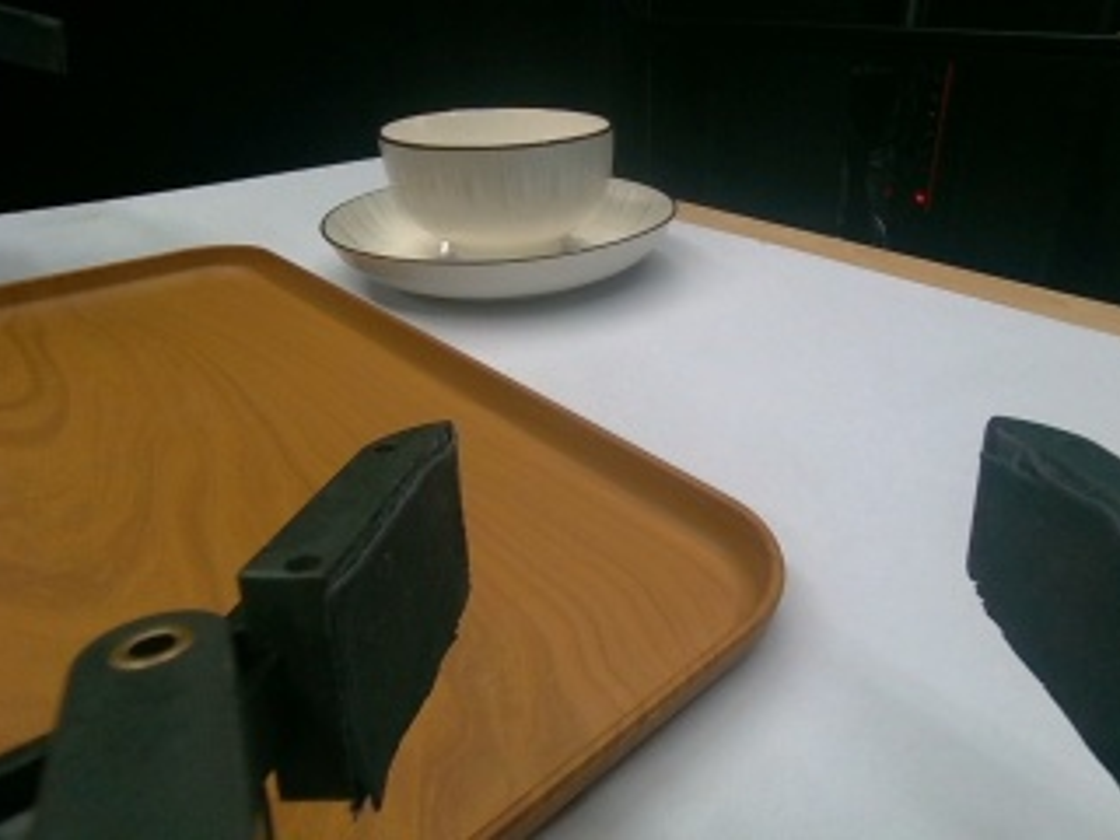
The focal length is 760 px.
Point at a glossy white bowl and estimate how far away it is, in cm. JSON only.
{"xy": [498, 169], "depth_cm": 33.6}
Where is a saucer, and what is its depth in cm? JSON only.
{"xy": [589, 260], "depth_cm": 34.0}
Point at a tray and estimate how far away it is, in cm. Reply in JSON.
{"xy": [152, 393], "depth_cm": 27.6}
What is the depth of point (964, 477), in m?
0.236
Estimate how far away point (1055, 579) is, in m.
0.083
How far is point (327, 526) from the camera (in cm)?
7.2
